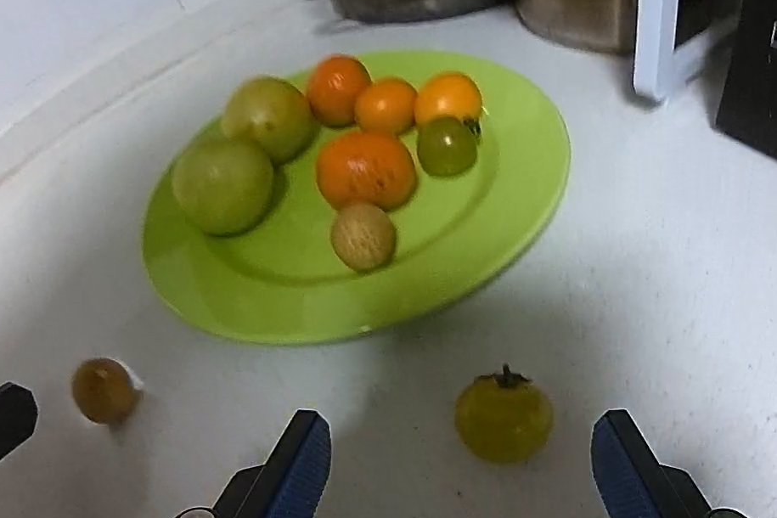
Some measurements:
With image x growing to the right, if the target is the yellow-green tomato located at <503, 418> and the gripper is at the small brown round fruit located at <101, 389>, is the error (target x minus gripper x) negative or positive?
Positive
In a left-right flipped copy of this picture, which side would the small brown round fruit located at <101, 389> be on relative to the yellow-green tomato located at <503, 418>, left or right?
Right
